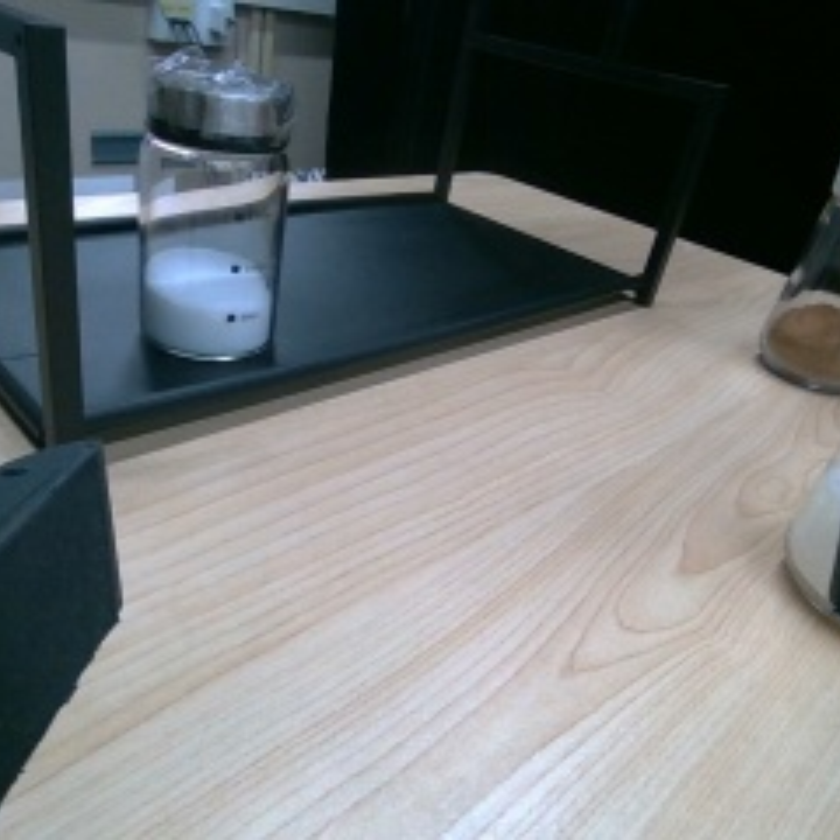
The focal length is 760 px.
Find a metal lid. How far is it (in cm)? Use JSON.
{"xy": [218, 110], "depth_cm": 29.5}
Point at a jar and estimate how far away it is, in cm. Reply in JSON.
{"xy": [831, 323], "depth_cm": 42.5}
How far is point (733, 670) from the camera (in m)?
0.24
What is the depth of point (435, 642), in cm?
23.3
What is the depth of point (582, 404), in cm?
39.3
